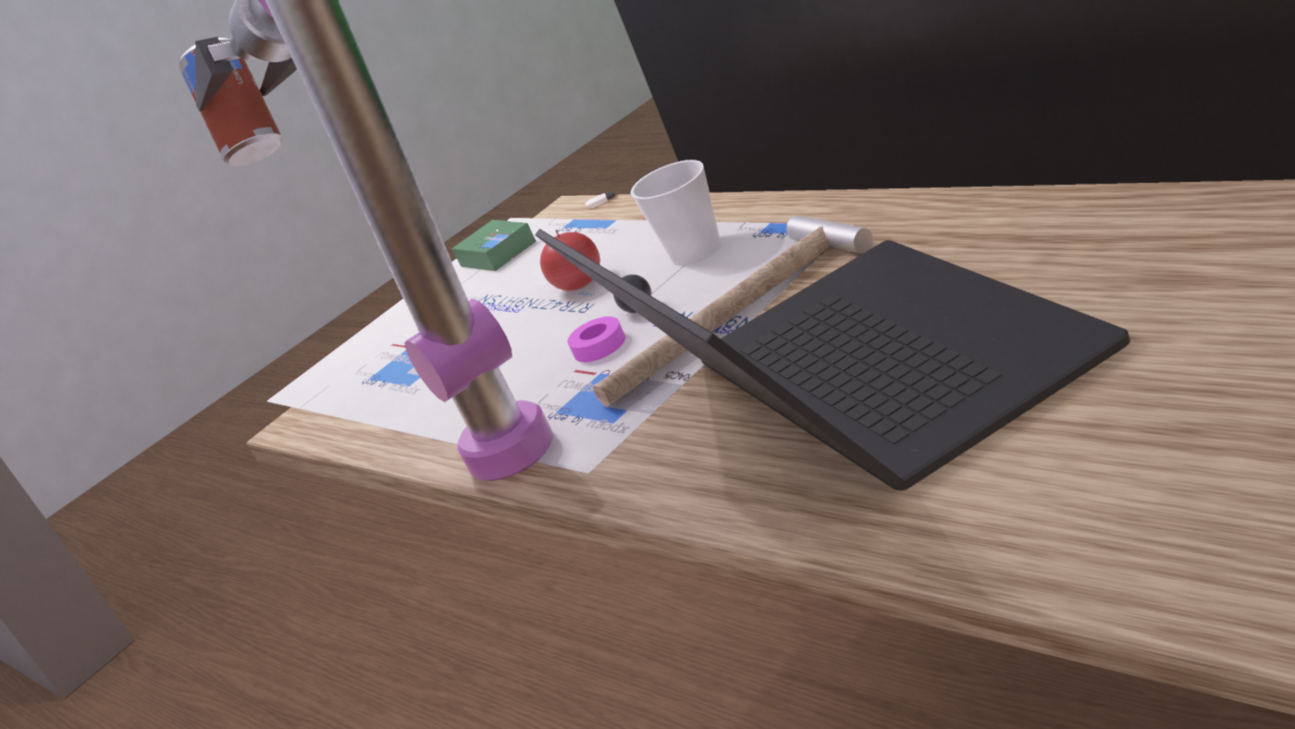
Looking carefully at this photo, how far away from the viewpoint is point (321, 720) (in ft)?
8.398

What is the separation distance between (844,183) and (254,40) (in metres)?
0.899

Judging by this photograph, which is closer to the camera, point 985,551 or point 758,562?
point 985,551

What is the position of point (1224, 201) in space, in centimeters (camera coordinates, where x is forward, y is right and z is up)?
(122.9, 52.3, 14.8)

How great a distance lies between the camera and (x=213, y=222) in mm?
4080

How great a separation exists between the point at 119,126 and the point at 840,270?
3078 millimetres

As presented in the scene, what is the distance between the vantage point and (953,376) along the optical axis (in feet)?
3.705

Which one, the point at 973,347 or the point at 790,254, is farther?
the point at 790,254

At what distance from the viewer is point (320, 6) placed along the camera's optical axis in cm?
104.8

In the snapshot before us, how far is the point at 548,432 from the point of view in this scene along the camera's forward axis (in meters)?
1.310

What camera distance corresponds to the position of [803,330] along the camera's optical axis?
1294mm

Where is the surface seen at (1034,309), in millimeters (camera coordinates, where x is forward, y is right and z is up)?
(1171, 334, 48)

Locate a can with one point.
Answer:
[236, 114]

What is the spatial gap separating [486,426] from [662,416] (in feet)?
0.550

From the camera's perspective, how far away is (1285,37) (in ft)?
4.580

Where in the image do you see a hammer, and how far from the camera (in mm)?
(740, 297), 1389 mm

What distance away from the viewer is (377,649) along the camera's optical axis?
8.816 ft

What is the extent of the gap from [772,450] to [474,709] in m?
1.428
